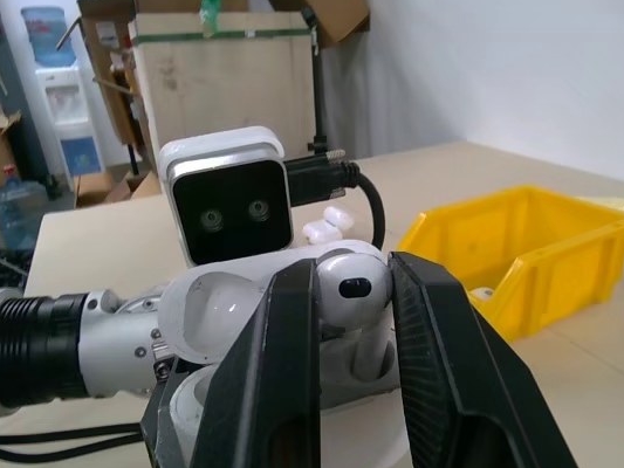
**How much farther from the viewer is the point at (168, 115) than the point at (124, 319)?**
About 95.1 centimetres.

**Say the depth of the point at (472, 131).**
Maybe 97.1 centimetres.

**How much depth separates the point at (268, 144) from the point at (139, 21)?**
88.9 centimetres.

